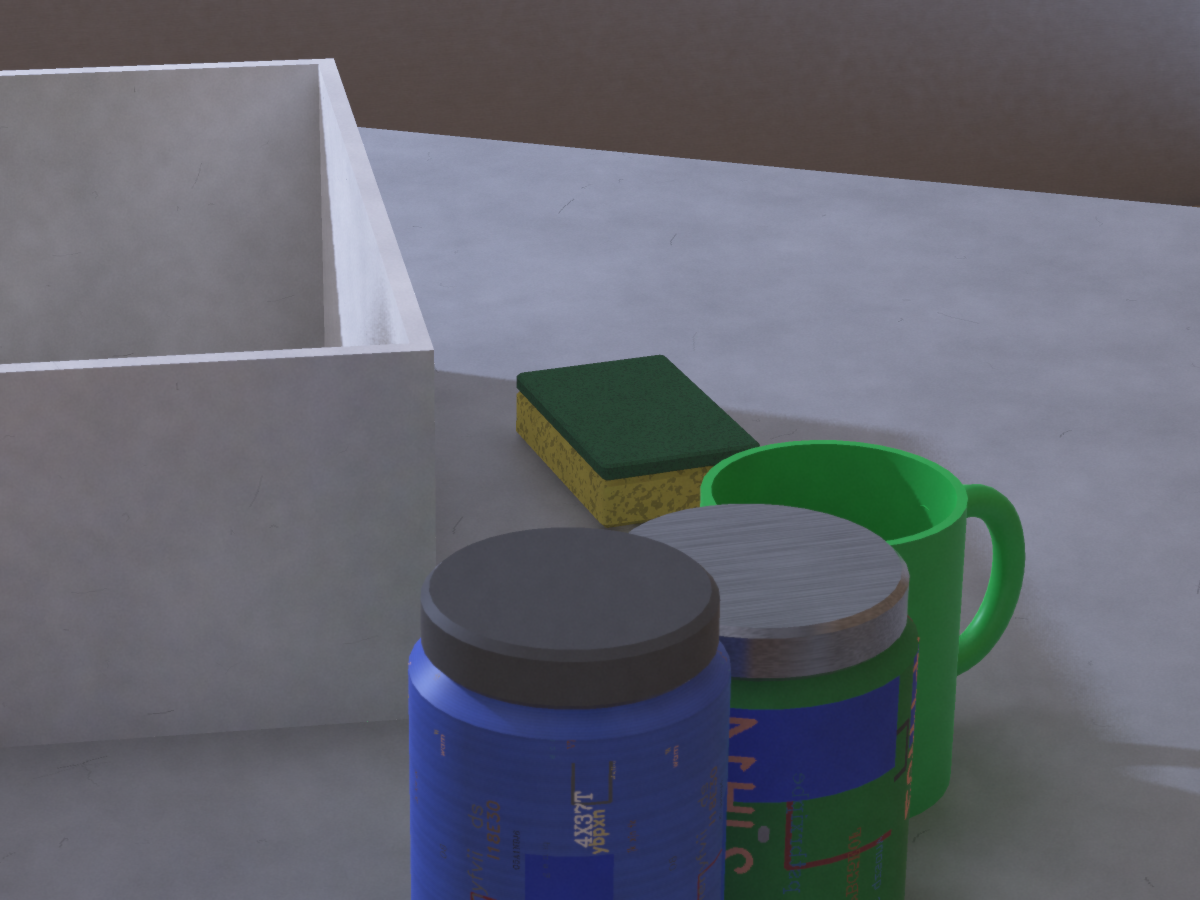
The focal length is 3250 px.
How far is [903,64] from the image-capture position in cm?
415.2

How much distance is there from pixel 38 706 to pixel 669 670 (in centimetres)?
29.9

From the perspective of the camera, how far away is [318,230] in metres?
1.232

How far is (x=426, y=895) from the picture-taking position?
0.762m

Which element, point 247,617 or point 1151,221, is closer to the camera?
point 247,617

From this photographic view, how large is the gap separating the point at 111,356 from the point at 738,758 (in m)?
0.489

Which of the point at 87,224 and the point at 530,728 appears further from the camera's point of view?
the point at 87,224

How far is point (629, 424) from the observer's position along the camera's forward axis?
113.9 cm

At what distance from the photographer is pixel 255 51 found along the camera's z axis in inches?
152.57

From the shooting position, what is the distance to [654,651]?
725mm

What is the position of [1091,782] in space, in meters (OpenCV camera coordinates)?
(0.145, 0.098, 0.956)

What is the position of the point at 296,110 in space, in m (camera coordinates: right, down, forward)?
(-0.113, -0.127, 1.212)

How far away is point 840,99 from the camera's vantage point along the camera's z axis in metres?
4.143

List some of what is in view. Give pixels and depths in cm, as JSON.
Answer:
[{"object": "jar", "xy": [568, 722], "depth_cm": 72.5}]

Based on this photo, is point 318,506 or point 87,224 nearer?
point 318,506

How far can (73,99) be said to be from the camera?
1.195 meters

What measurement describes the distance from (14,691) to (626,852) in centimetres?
28.7

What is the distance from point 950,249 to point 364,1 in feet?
8.490
